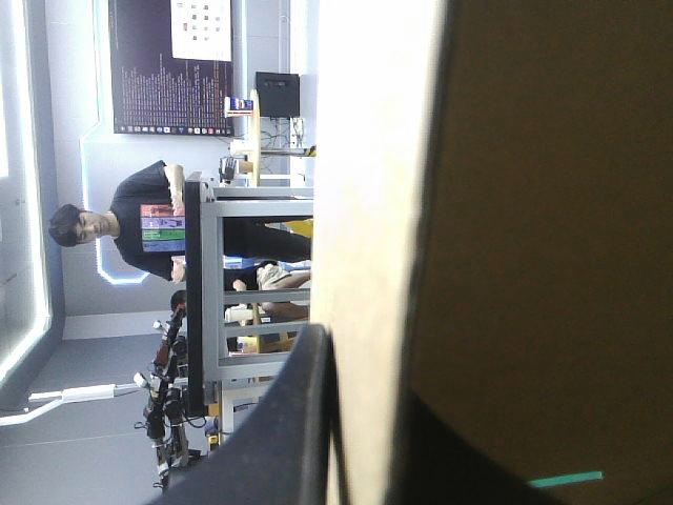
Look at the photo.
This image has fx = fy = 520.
<question>Please tell me the depth of the point at (116, 310) as seen from the camera. [metres] Round it. Leave out the unit.</question>
<answer>5.7</answer>
<question>Find the depth of the point at (109, 23). [metres] Round it. Leave out the unit.</question>
<answer>5.2</answer>
<question>How far away does the point at (197, 408) sit from the point where this was shot (metres)? Round it. Leave out the unit.</question>
<answer>2.1</answer>
